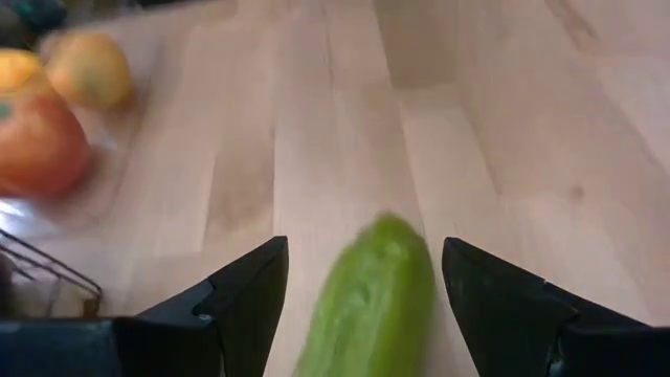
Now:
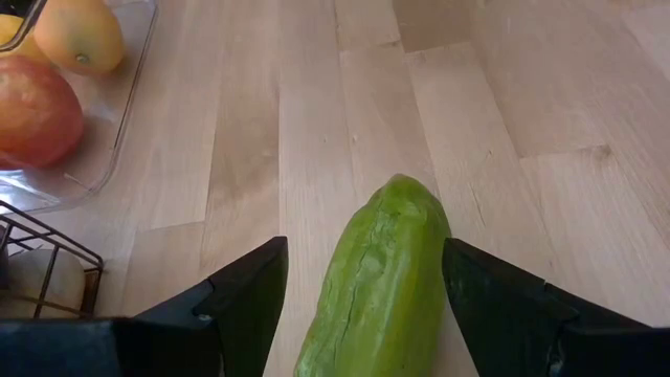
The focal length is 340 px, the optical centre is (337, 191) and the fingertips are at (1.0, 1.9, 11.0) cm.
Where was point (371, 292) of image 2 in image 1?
[356, 325]
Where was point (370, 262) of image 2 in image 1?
[356, 298]
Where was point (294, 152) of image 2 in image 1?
[288, 188]
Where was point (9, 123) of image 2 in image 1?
[19, 155]
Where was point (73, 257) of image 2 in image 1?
[73, 286]
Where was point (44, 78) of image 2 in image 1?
[55, 115]
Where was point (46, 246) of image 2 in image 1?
[47, 276]
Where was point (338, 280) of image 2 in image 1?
[326, 314]
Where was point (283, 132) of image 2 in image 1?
[278, 169]
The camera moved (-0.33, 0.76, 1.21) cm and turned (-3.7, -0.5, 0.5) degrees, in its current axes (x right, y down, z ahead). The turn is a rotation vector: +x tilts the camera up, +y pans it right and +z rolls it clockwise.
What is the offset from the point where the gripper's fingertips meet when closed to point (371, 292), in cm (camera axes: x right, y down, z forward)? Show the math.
In image 1: (356, 325)
Lens distortion: small
Corrected for the turn = (356, 325) rotated by (3.7, 0.5, -0.5) degrees = (360, 300)
Shift in x = 360 − 371 = -11 px
Pixels from centre = 360 − 337 = 23 px
Depth = (focal length × move right − pixels from centre × move ahead) ÷ shift = (340 × (-0.33) − 23 × 1.21) ÷ (-11) = (-112.2 − 27.83) ÷ (-11) = -140.03 ÷ (-11) = 12.7 cm
Right of the camera = (x − centre x) × depth ÷ focal length = (371 − 337) × 12.7 ÷ 340 = 1.3 cm
Down from the camera = (y − centre y) × depth ÷ focal length = (292 − 191) × 12.7 ÷ 340 = 3.8 cm
From the fingertips = (right, down, depth) − fingertips = (1.3, 3.8, 12.7) − (1.0, 1.9, 11.0) = (0.3, 1.9, 1.7) cm
Would closing now pinch that exact spot? no
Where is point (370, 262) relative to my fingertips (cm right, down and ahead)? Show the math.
In image 1: (356, 298)
Lens distortion: small, but the point shifts too little to triangulate reliably
Estimated depth ≈ 13.3 cm
Right of the camera = (x − centre x) × depth ÷ focal length = (370 − 337) × 13.3 ÷ 340 = 1.3 cm
Down from the camera = (y − centre y) × depth ÷ focal length = (262 − 191) × 13.3 ÷ 340 = 2.8 cm
From the fingertips = (right, down, depth) − fingertips = (1.3, 2.8, 13.3) − (1.0, 1.9, 11.0) = (0.3, 0.9, 2.3) cm
Would closing now pinch that exact spot? no
